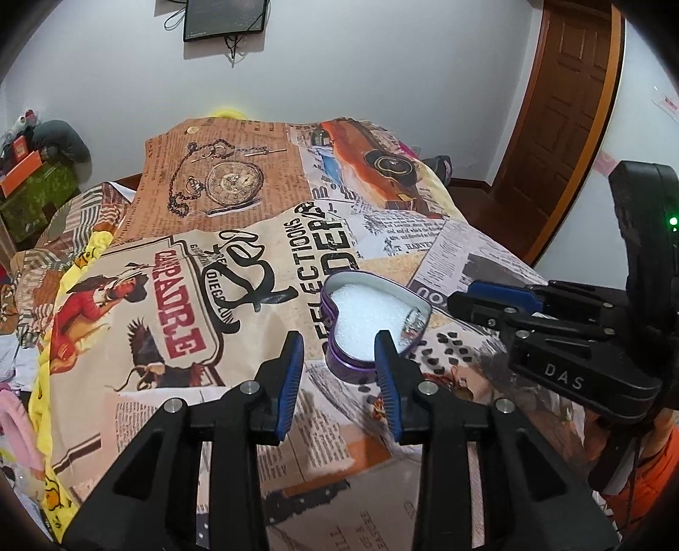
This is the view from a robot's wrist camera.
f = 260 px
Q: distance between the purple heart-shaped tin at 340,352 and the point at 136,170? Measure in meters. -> 1.627 meters
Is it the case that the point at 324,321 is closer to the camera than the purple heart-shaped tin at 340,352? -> nope
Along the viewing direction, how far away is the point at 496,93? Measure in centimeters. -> 133.6 centimeters or so.
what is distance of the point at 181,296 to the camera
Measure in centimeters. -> That's 23.3 centimeters.
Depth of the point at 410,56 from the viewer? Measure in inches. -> Maybe 42.7 inches.
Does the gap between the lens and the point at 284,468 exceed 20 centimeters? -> nope
